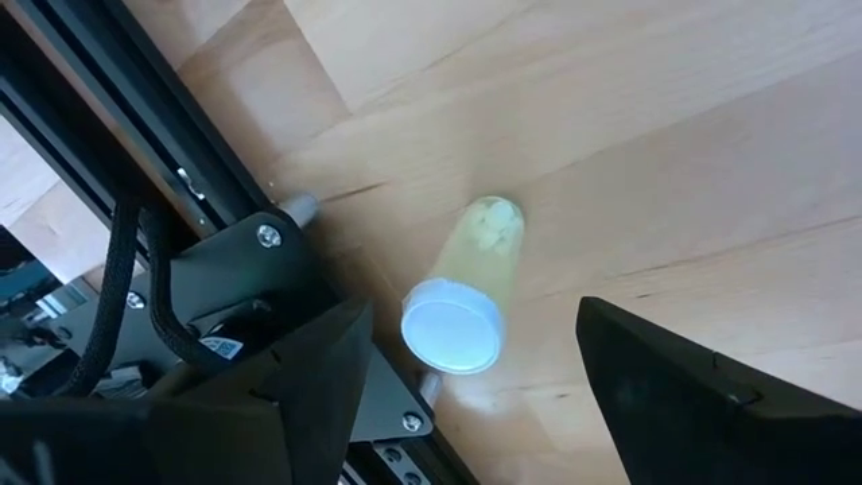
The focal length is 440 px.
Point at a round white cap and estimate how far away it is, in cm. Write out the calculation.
Location: (453, 329)
Endpoints: (402, 314), (503, 340)
Size in the image = √((503 − 402)² + (340 − 314)²) = 104 px
Real size ≈ 2.7 cm
Depth = focal length × real size ÷ size in the image = 440 × 2.7 ÷ 104 = 11.4 cm
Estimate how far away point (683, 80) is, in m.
0.122
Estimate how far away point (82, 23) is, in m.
0.154
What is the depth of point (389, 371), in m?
0.195
